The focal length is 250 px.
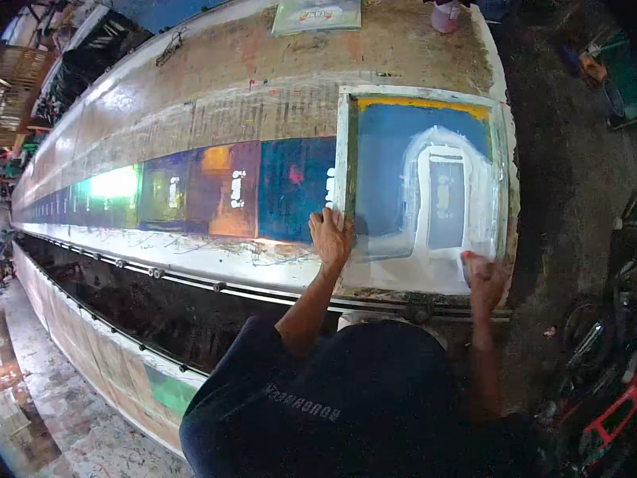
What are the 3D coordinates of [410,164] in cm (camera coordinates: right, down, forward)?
(23.6, -19.2, 57.4)

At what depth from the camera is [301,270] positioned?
661 millimetres

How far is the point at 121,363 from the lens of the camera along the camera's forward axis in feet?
3.181

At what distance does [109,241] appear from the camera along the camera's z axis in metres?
0.884

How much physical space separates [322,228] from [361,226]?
11.2cm

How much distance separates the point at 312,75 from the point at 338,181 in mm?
356

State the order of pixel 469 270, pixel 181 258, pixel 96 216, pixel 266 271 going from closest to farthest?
pixel 469 270
pixel 266 271
pixel 181 258
pixel 96 216

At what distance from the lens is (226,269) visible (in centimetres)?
71.2

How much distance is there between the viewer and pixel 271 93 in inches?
25.54

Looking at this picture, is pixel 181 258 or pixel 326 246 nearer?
pixel 326 246

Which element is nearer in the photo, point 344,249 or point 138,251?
point 344,249

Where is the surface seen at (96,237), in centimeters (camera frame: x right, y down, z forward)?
(-119.9, -2.0, 91.4)

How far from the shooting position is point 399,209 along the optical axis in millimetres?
594

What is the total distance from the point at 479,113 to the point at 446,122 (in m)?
0.116

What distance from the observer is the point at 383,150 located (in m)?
0.584

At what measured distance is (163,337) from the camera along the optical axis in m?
1.413

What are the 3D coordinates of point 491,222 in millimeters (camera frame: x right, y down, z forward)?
(458, -46, 532)

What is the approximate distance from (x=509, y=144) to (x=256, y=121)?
2.468 feet

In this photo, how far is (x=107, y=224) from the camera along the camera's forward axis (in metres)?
0.893

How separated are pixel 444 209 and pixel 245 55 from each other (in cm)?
81.5

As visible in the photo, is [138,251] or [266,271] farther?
[138,251]

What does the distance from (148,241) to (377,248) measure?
85.3 centimetres

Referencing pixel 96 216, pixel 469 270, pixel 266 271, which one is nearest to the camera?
pixel 469 270
